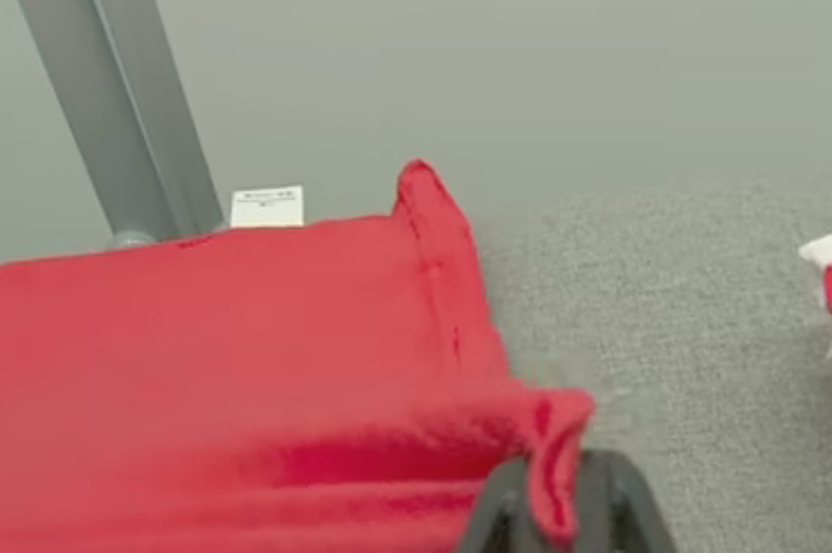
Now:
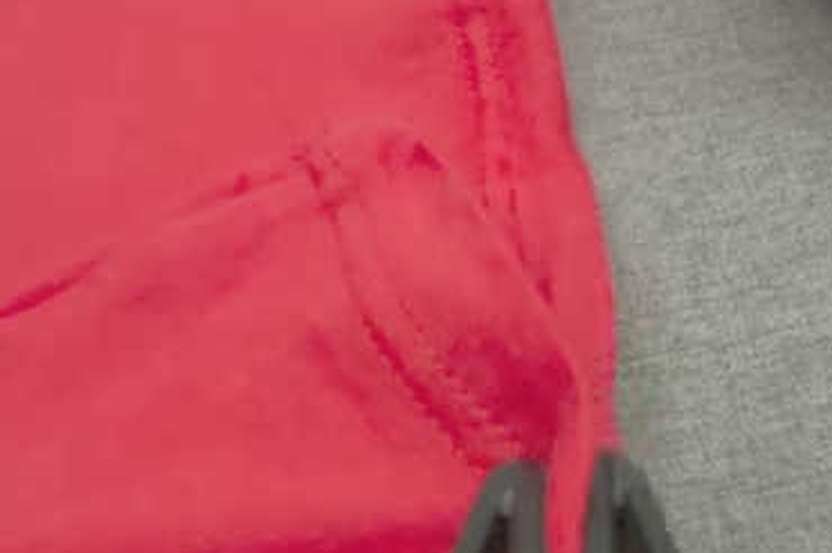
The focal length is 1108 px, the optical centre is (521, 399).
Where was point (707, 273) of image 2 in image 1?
out of view
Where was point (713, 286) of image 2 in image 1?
out of view
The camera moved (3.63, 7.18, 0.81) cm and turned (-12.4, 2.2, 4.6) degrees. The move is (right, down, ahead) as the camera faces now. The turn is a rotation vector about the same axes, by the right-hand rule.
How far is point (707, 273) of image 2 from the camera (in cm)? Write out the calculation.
Same point in image 1: out of view, so can't triangulate
Depth by eye ≈ 16.2 cm
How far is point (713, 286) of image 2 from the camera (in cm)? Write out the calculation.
Same point in image 1: out of view, so can't triangulate
Depth by eye ≈ 16.0 cm
